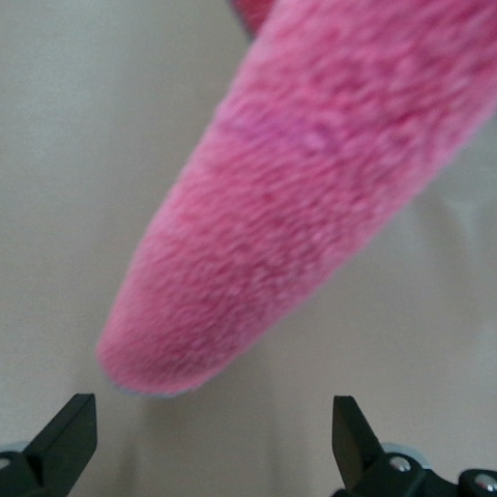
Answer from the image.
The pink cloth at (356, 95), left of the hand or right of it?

right

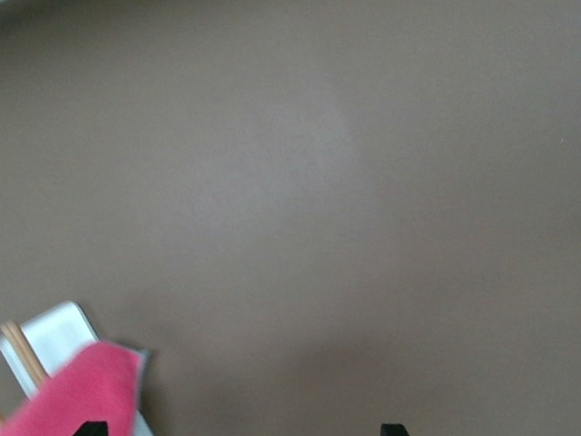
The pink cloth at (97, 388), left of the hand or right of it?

left

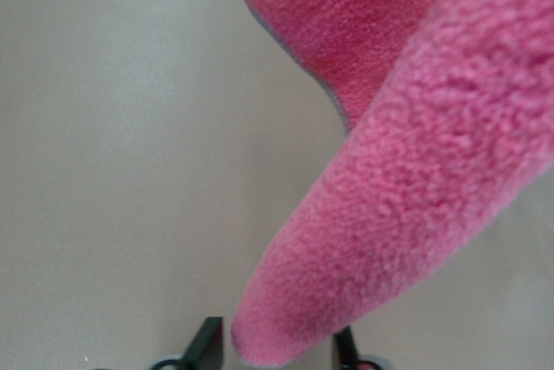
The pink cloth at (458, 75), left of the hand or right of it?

right

